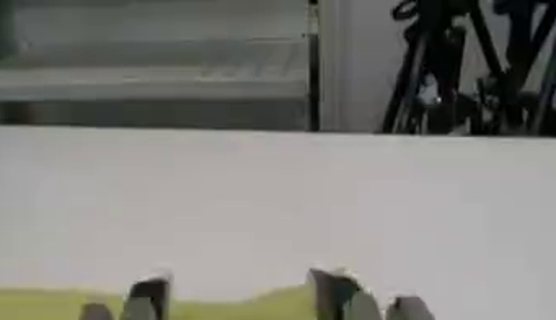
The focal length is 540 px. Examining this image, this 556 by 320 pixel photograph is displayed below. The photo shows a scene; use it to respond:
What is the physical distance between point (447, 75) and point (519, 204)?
0.644 m

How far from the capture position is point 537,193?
0.458 m

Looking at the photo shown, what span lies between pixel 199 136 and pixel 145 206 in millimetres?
161

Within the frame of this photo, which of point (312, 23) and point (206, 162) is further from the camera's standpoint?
point (312, 23)

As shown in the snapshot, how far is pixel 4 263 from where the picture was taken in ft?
1.288

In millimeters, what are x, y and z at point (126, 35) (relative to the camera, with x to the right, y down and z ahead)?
(-424, -345, 1479)

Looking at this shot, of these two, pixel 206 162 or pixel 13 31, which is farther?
pixel 13 31

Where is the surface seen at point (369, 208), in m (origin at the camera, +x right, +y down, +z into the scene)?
(0.073, 0.039, 0.448)

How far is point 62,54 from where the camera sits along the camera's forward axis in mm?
1427

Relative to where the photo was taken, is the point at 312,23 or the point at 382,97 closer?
the point at 312,23

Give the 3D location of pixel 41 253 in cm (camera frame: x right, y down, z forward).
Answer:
(-18.4, 7.3, 40.3)

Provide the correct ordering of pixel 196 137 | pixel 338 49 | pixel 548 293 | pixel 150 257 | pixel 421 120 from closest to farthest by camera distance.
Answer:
pixel 548 293
pixel 150 257
pixel 196 137
pixel 421 120
pixel 338 49

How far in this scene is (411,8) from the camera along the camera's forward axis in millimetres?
1251

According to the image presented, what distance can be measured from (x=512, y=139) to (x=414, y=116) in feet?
1.936

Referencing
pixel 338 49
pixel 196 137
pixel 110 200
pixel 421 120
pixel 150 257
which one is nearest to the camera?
pixel 150 257

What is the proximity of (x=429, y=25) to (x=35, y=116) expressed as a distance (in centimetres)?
114.3

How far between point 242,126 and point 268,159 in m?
0.955

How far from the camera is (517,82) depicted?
1.133 m

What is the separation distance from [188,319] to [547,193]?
1.022ft

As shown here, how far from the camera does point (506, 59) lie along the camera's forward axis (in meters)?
1.166

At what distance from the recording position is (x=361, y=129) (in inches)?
61.22

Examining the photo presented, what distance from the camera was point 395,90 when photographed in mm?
1359

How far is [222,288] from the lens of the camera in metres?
0.357
